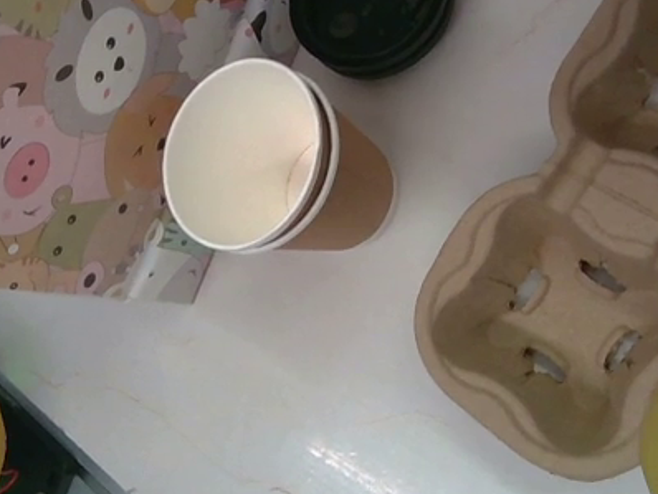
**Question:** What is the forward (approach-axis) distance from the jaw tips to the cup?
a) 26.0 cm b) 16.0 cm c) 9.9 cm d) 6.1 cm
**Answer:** a) 26.0 cm

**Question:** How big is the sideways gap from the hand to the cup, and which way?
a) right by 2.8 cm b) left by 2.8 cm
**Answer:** b) left by 2.8 cm

